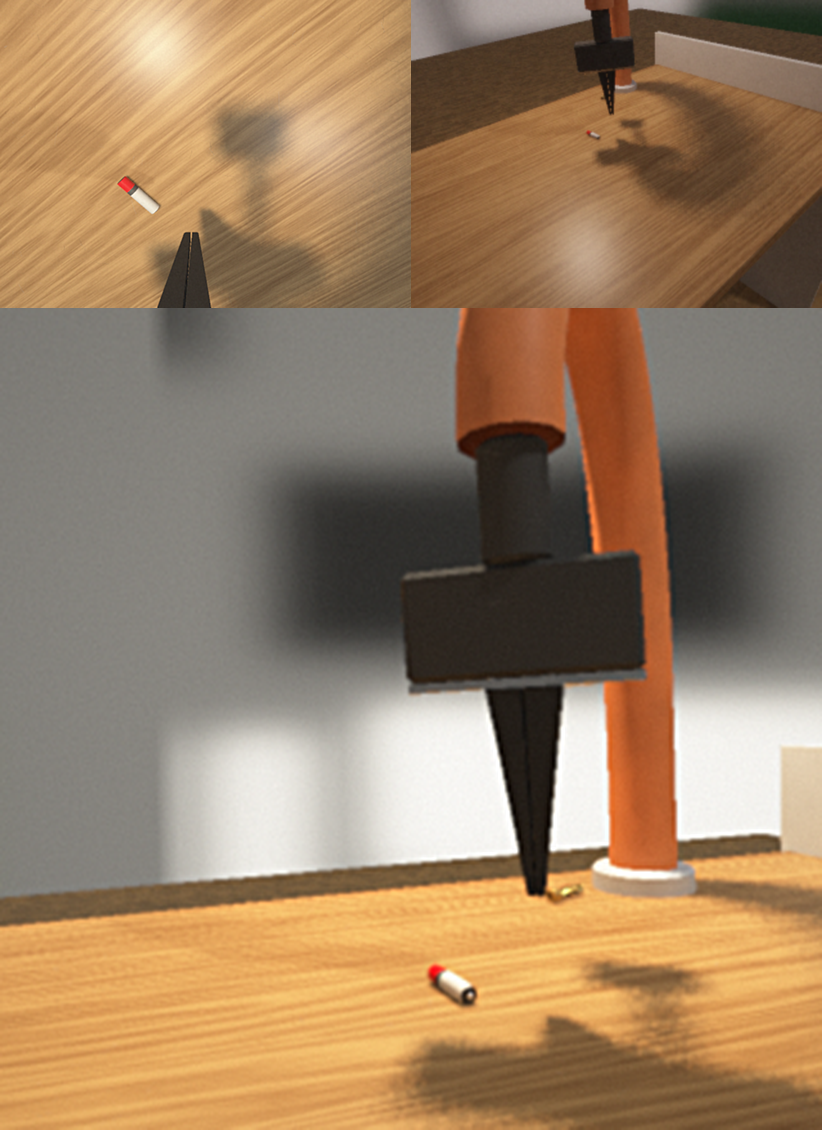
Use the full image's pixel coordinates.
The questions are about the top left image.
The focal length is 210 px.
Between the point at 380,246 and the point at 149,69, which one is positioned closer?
the point at 149,69

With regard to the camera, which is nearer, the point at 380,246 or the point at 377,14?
the point at 377,14

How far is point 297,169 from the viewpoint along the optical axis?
0.659 feet

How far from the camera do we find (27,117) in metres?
0.174

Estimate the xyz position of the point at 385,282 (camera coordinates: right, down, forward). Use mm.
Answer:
(225, 160, 256)

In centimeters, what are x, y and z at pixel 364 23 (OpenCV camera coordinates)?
(12.6, -10.3, 16.3)

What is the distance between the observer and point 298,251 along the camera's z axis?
0.768 feet

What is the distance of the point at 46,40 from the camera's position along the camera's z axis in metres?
0.157

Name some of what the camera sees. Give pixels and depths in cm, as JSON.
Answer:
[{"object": "battery", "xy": [138, 194], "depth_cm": 19.1}]

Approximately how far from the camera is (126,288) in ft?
0.786

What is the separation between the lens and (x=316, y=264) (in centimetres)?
24.2

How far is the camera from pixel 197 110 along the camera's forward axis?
0.585 ft

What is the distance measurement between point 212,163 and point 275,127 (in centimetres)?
6.7

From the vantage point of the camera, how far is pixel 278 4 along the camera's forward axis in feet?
0.513

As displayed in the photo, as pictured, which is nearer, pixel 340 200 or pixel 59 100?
pixel 59 100

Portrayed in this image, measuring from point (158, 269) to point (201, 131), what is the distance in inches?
6.57

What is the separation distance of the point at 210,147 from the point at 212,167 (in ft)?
0.066

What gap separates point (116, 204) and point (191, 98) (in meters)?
0.127
